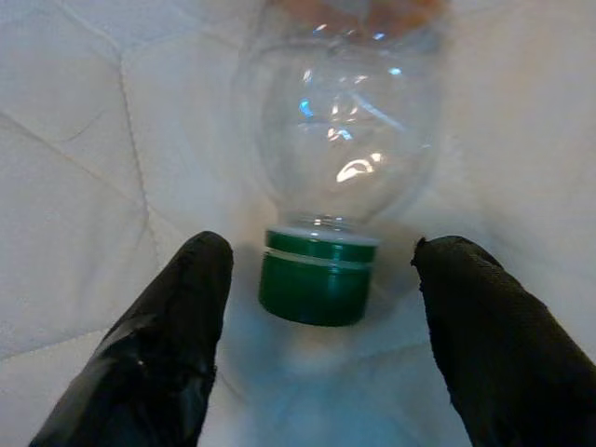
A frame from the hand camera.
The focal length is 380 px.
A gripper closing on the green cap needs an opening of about 3 centimeters.
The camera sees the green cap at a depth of 9 centimeters.
